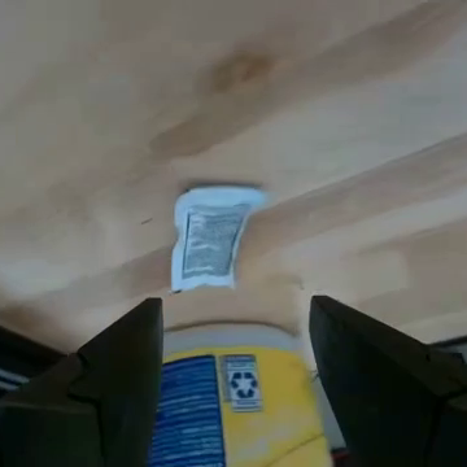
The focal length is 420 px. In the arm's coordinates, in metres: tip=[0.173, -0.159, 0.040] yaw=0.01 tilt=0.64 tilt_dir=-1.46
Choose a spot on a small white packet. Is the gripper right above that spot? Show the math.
Small white packet: pixel (213, 208)
Going straight down, the gripper lands at: (217, 181)
Offset right in the image ≈ -0.001 m
Offset up in the image ≈ -0.013 m
Image right, in the arm's axes = (cos(yaw), sin(yaw)) = (cos(0.01), sin(0.01)) = (1.000, 0.010)
Image up, in the arm's axes = (-sin(yaw), cos(yaw)) = (-0.010, 1.000)
Move = offset right × image right + offset up × image up = -0.001 × (1.000, 0.010) + (-0.013) × (-0.010, 1.000) = (-0.001, -0.013) m
Goal = tip + move = (0.173, -0.159) + (-0.001, -0.013) = (0.172, -0.172) m
Distance to move = √((-0.001)² + (-0.013)²) = 0.013 m
Lined up (within 0.02 m)? 0.013 < 0.02, so yes
